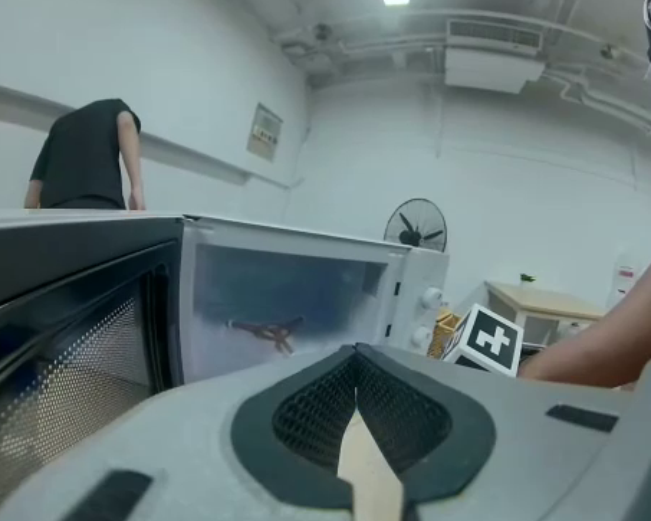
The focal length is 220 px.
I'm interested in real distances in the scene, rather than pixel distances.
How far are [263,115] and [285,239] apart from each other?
2554 millimetres

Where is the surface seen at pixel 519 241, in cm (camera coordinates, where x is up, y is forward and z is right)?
(15.6, 173.5, 197.8)

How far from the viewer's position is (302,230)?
0.914 feet

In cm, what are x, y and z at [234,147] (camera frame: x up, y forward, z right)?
(113.5, 199.9, -95.3)

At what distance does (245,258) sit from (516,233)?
2.485m

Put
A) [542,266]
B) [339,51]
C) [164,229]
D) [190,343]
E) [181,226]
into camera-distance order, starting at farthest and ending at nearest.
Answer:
1. [339,51]
2. [542,266]
3. [190,343]
4. [181,226]
5. [164,229]

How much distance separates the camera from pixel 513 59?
105.1cm

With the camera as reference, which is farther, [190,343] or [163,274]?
[190,343]

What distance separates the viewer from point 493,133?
1736mm

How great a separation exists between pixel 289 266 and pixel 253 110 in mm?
2316

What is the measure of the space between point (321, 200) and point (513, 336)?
2.666m

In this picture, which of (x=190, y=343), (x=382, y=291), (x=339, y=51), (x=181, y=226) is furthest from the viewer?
(x=339, y=51)

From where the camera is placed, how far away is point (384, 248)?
0.340 m

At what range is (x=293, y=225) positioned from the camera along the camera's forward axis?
9.458ft

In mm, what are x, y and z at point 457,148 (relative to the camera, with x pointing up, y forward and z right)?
(1211, 1941, 1440)

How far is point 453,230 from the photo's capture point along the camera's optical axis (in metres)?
2.040

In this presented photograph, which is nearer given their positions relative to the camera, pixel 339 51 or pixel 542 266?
pixel 542 266

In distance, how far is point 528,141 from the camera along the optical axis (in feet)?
5.143

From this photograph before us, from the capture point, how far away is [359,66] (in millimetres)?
2219

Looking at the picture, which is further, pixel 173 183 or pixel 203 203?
pixel 203 203

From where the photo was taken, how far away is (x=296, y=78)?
2326 mm

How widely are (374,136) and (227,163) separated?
1.715 metres

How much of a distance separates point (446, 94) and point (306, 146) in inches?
75.92
